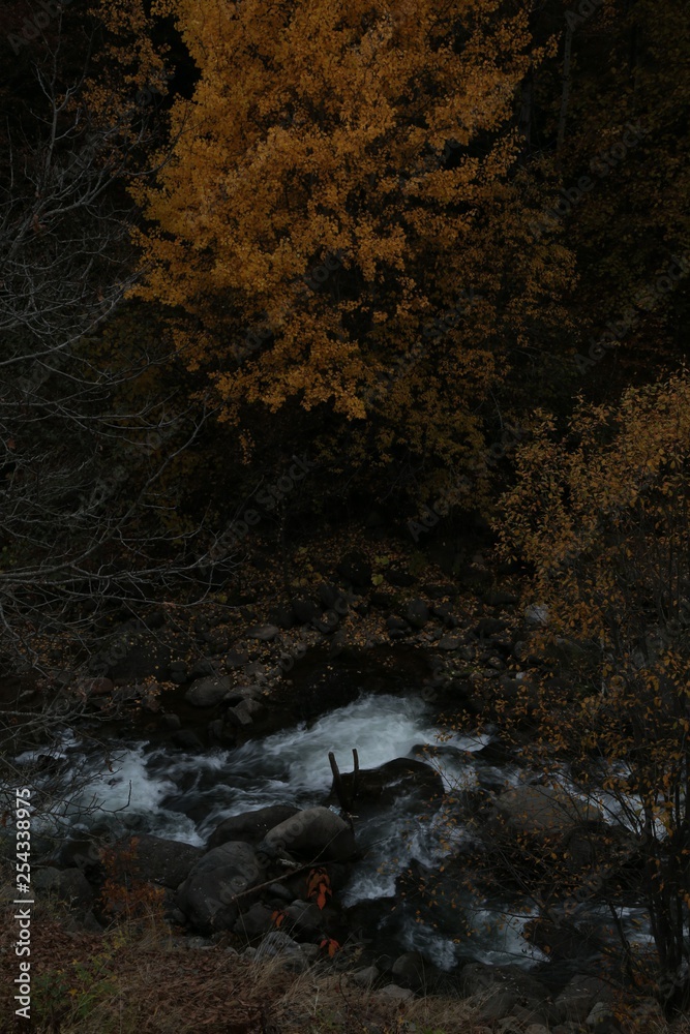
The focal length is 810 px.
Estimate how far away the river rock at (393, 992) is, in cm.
783.6
